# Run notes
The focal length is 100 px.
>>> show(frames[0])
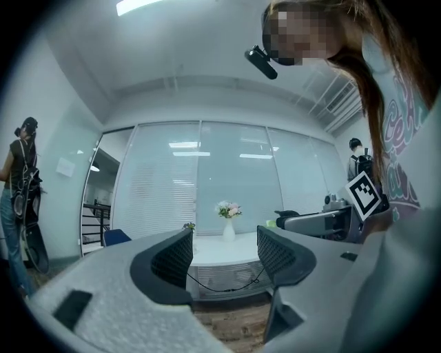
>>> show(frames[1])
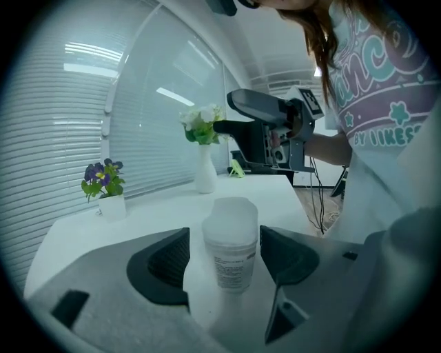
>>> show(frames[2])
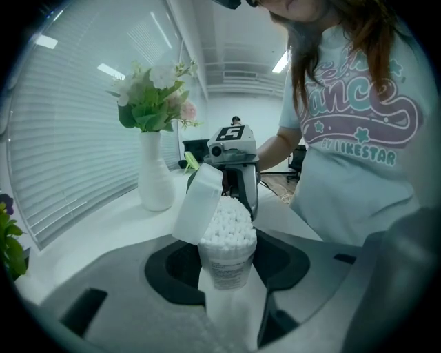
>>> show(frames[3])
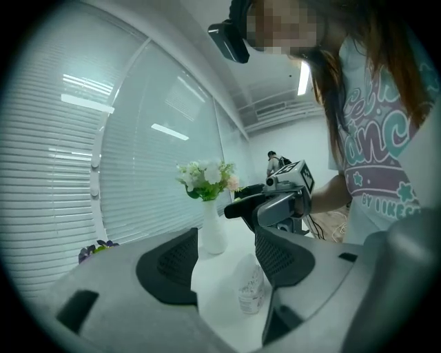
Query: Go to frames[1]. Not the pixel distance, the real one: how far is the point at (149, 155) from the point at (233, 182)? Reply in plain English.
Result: About 0.49 metres, straight-line.
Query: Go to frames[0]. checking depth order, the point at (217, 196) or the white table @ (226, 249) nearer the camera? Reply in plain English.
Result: It's the white table @ (226, 249).
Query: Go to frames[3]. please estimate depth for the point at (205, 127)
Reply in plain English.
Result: Approximately 0.98 metres.
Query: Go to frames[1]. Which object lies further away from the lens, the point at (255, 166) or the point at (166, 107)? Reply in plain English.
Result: That would be the point at (255, 166).
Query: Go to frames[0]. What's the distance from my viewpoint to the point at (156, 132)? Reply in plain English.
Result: Maybe 1.34 metres.
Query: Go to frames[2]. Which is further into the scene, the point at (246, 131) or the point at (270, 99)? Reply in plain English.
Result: The point at (270, 99), by depth.
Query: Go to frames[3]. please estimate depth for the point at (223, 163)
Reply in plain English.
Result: It's roughly 0.27 metres from the lens.
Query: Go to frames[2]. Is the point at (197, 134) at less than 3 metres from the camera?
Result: Yep.
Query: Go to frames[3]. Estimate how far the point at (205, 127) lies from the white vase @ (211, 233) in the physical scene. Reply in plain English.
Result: Roughly 0.97 metres in a straight line.
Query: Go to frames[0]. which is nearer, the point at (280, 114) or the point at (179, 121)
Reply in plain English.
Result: The closer one is the point at (179, 121).
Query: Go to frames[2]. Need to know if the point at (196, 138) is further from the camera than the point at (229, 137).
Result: Yep.
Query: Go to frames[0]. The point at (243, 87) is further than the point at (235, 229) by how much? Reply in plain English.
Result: My estimate is 0.81 metres.
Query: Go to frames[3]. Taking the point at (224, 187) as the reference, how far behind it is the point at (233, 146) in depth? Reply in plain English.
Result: Around 1.35 metres, I think.
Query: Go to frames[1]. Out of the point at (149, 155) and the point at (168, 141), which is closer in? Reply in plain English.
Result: That's the point at (149, 155).
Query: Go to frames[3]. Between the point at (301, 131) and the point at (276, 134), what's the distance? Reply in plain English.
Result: About 0.79 metres, straight-line.
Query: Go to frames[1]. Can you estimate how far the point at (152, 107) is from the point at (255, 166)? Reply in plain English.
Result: Estimated: 0.85 metres.
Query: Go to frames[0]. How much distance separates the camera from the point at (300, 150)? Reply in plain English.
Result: Around 1.56 metres.
